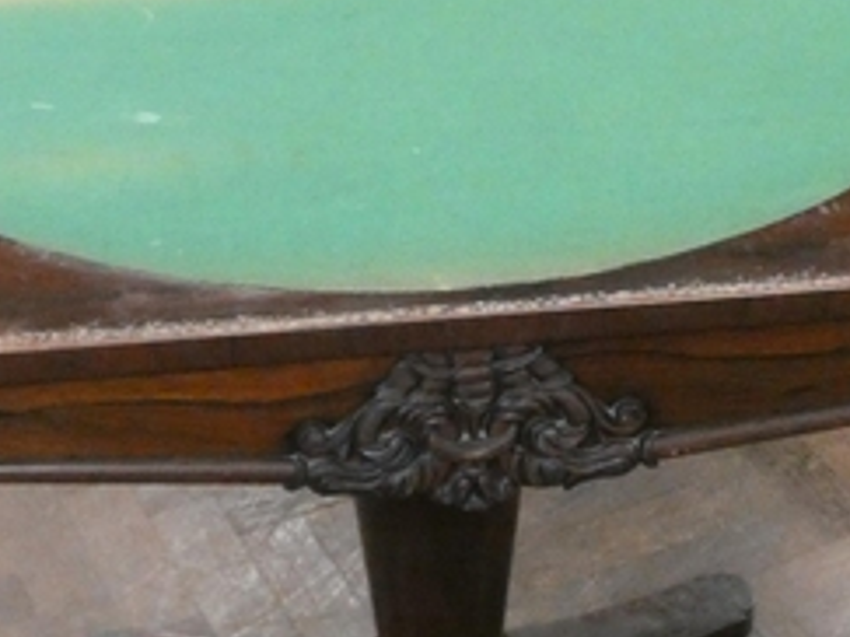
Q1. What's the end-to-end length of the carved floral ornament near (473, 432)? (in cm)
A1. approximately 20 centimetres

Q2. Where along the depth axis is the table apron near (445, 404), counting from the camera? (in cm)
A2. approximately 167 centimetres

Q3. Please estimate how far the polished wooden table top near (50, 320) lies from the carved floral ornament near (473, 432). (in cm)
A3. approximately 26 centimetres

